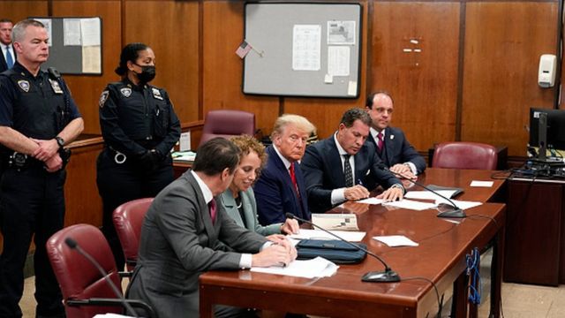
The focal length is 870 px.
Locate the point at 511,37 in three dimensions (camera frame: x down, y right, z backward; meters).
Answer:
(-1.07, 2.01, -7.60)

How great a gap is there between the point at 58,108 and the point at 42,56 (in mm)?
315

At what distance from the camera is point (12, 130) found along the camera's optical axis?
175 inches

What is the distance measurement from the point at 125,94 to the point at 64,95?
2.64 ft

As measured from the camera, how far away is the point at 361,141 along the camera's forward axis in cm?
530

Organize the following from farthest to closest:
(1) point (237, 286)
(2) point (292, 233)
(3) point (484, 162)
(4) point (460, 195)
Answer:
(3) point (484, 162) → (4) point (460, 195) → (2) point (292, 233) → (1) point (237, 286)

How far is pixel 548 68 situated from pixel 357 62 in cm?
175

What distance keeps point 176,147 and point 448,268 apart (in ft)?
15.5

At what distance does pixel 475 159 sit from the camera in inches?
267

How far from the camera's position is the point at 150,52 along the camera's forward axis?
218 inches

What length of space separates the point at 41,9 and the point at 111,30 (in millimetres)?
932

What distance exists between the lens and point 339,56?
323 inches

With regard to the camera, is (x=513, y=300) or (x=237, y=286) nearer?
(x=237, y=286)

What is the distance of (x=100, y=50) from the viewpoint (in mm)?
9141

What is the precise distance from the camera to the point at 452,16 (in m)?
7.78

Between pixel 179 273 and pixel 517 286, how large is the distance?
3.36 metres

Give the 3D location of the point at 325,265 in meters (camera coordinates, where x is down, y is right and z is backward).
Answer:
(0.41, 0.17, -3.35)

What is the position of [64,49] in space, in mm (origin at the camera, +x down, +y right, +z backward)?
(-1179, -2335, -9289)

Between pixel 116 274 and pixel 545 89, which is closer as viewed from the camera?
pixel 116 274

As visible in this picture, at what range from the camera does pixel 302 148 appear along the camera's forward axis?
462cm

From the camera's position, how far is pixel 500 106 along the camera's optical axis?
7703 millimetres

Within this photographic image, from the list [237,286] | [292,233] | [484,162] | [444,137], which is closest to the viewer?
[237,286]
